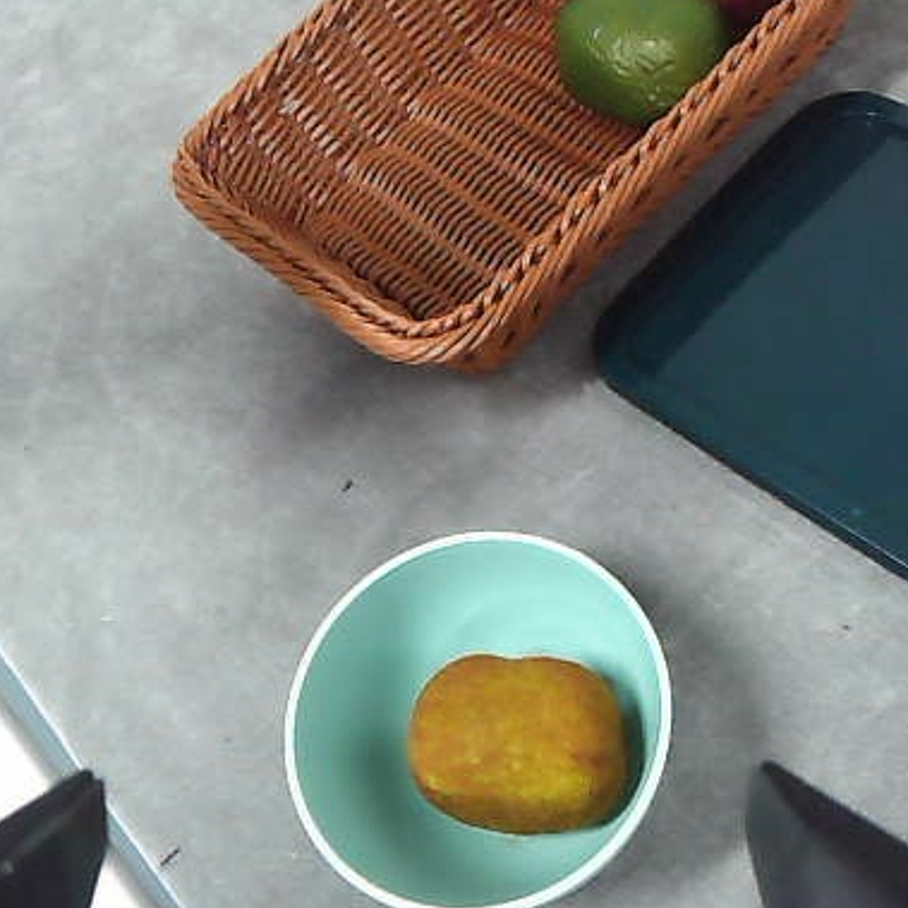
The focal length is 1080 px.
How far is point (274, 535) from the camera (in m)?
0.442
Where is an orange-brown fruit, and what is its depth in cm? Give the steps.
Pixel: (521, 741)
Edge pixels: (406, 741), (631, 749)
Size in the image = sqrt((631 - 406)^2 + (749 - 741)^2) = 225 px
Actual size ≈ 7.0 cm
Depth = focal length * actual size / size in the image = 1080 * 7.0 / 225 = 33.6 cm
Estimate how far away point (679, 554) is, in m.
0.385
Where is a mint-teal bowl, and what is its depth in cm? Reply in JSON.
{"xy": [355, 746], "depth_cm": 36.4}
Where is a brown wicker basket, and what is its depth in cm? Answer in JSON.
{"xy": [408, 161], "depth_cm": 50.2}
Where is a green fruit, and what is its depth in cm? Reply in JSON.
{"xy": [640, 37], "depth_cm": 41.7}
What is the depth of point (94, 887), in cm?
12.0
